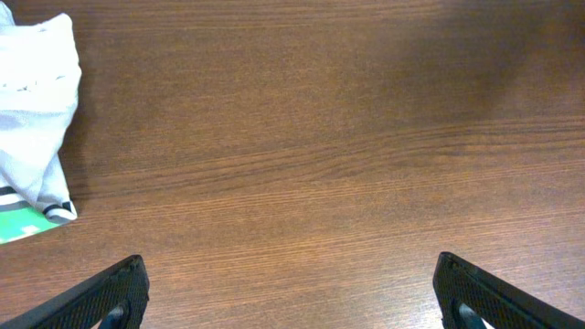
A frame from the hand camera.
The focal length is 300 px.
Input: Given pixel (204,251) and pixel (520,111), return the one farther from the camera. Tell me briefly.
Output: Pixel (520,111) sits farther back.
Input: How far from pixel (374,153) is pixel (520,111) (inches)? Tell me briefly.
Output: Around 6.9 inches, point to point.
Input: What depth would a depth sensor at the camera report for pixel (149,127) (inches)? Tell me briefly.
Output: About 11.3 inches.
